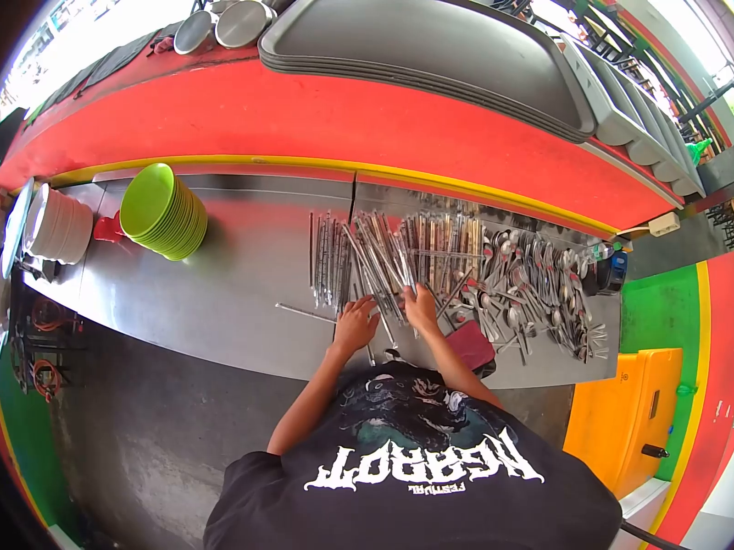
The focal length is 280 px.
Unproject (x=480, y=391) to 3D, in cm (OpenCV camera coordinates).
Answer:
(19.4, 20.6, 43.3)

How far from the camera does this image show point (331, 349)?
1.700ft

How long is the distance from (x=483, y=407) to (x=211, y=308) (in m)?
0.650

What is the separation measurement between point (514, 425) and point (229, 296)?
2.191ft

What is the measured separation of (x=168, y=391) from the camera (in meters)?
1.291

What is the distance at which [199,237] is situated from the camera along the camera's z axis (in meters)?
0.609

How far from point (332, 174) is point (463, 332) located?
51.2 centimetres

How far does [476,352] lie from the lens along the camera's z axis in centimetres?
63.2

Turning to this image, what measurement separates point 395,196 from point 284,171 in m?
0.308

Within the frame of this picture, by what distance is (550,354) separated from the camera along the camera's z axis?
68.6cm

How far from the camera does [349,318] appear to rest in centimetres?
57.2

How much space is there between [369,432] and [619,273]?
0.963 metres

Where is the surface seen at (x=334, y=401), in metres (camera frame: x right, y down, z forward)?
(-0.059, 0.218, 0.449)

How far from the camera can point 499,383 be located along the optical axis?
662 millimetres

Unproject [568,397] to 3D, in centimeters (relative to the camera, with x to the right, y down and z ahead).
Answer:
(140.1, 87.9, 146.0)

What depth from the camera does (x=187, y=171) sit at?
663mm

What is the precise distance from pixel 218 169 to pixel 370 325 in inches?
22.93

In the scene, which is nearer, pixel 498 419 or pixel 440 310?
pixel 498 419

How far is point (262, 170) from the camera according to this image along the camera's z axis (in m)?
0.675
